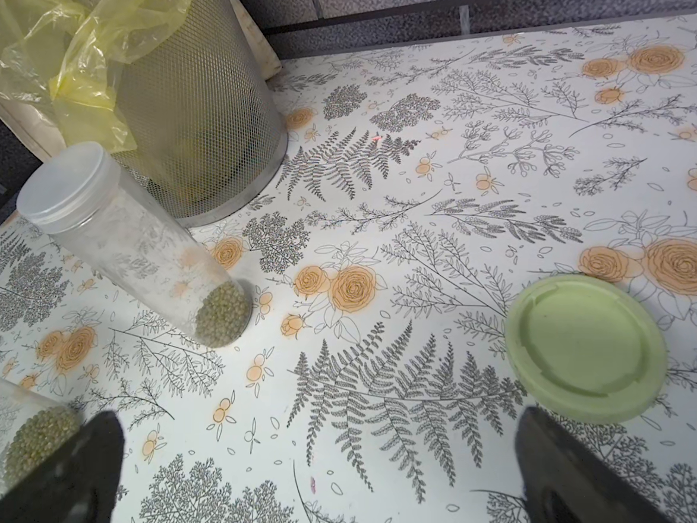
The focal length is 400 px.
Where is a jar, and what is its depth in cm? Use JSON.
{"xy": [84, 199], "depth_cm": 21.7}
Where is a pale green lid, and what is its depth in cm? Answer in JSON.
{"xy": [583, 336], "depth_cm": 24.1}
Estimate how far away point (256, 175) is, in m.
0.442
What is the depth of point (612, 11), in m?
0.442
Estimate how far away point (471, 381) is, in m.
0.255
